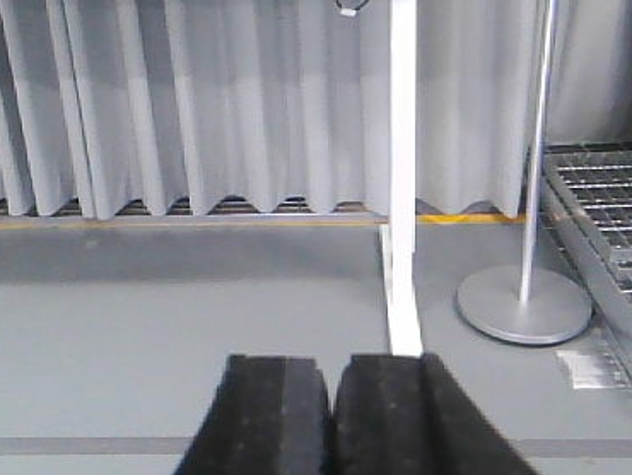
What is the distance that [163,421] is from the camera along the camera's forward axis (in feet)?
4.988

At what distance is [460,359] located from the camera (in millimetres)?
1649

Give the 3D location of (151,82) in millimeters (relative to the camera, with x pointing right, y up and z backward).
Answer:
(-400, 376, -2045)

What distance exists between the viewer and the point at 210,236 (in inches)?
83.71

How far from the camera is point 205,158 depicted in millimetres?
2129

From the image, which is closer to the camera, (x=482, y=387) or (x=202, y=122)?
(x=482, y=387)

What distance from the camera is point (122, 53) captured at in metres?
1.990

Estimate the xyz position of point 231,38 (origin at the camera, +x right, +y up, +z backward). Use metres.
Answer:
(-0.200, 0.471, -1.980)

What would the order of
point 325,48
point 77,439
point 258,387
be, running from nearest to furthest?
point 258,387 → point 77,439 → point 325,48

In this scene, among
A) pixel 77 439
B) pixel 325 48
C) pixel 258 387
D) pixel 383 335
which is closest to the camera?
pixel 258 387

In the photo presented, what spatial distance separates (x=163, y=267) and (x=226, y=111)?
422 mm

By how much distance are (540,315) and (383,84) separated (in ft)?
2.186

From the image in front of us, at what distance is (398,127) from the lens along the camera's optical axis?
1579mm

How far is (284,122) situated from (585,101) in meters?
0.789

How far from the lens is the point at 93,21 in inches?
77.36

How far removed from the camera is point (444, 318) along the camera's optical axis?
1780 mm

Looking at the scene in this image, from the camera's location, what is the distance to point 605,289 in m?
1.652

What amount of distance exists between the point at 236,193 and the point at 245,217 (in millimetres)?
93

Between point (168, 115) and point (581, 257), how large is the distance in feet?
3.406

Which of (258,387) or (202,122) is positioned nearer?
(258,387)

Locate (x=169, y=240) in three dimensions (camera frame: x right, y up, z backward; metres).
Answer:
(-0.363, -0.006, -2.113)

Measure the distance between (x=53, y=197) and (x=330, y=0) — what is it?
868mm

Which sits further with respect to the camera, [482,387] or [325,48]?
[325,48]
